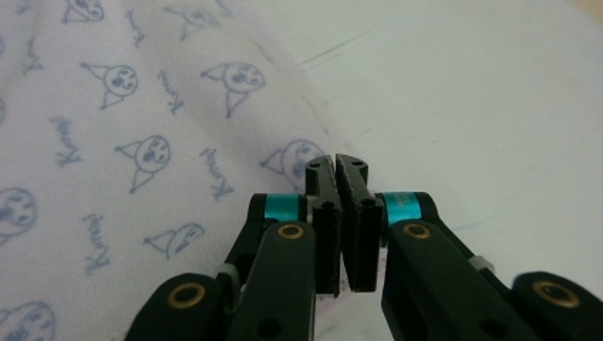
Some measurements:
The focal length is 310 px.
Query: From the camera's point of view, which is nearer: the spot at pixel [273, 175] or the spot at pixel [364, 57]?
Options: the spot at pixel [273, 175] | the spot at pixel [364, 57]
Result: the spot at pixel [273, 175]
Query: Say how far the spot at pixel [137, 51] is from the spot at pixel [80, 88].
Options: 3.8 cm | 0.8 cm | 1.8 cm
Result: 3.8 cm
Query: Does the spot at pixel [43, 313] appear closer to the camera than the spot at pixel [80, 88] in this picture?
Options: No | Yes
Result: Yes
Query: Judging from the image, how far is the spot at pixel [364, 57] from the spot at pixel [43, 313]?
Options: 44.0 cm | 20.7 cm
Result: 20.7 cm
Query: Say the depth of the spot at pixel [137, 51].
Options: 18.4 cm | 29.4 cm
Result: 18.4 cm
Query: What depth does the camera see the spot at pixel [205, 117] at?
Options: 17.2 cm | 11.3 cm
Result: 17.2 cm
